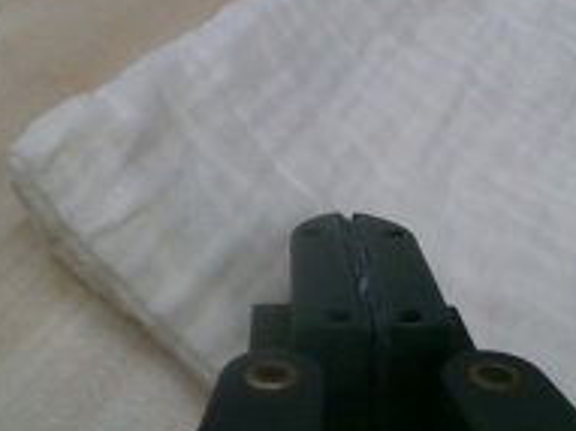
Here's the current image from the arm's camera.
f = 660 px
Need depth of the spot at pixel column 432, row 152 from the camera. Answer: 12.2 cm
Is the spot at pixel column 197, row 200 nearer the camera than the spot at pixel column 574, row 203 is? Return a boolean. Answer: True
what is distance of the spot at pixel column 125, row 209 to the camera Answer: 9.5 cm
